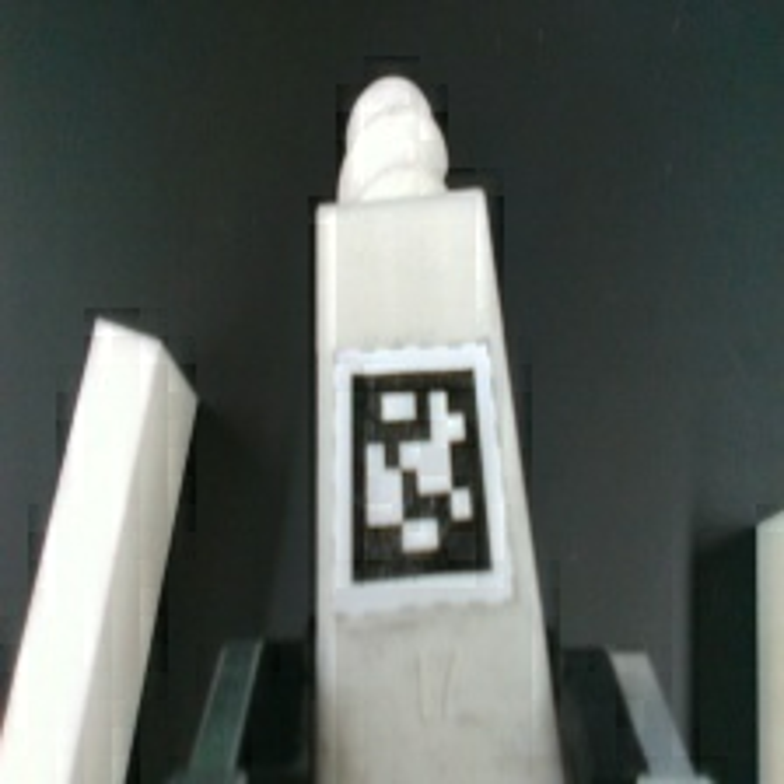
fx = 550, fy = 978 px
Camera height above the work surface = 18 cm.
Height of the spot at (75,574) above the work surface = 3 cm.
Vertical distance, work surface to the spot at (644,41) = 0 cm.
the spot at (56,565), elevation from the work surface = 3 cm.
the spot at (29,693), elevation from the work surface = 3 cm.
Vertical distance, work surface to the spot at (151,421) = 3 cm.
